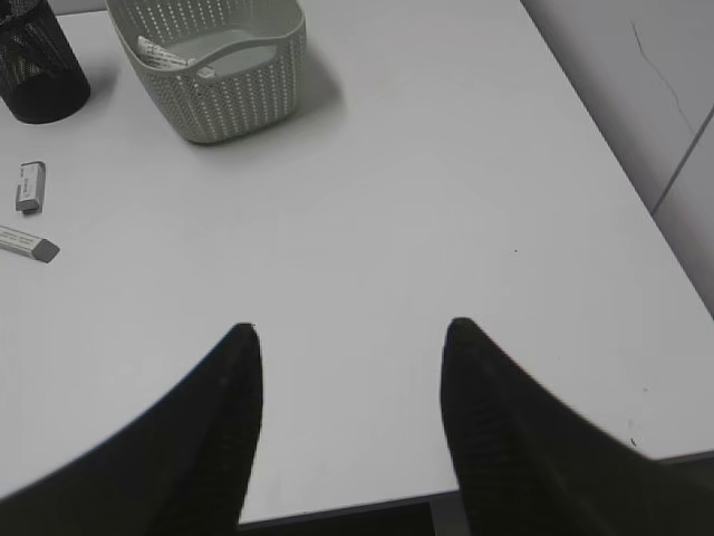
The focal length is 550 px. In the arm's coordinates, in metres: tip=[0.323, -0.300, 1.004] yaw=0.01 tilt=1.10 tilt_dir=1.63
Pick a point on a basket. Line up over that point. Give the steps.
Basket: pixel (240, 91)
Spot straight below the gripper: below the image
Offset right in the image ~ -0.102 m
Offset up in the image ~ 0.327 m
Image right, in the arm's axes = (cos(yaw), sin(yaw)) = (cos(0.01), sin(0.01)) = (1.000, 0.010)
Image up, in the arm's axes = (-sin(yaw), cos(yaw)) = (-0.010, 1.000)
Move = offset right * image right + offset up * image up = -0.102 * (1.000, 0.010) + 0.327 * (-0.010, 1.000) = (-0.105, 0.326) m
Target = tip + move = (0.323, -0.300) + (-0.105, 0.326) = (0.218, 0.026) m
Distance to move = sqrt((-0.105)**2 + 0.326**2) = 0.342 m
Lined up already (within 0.02 m)? 0.342 >= 0.02, so no
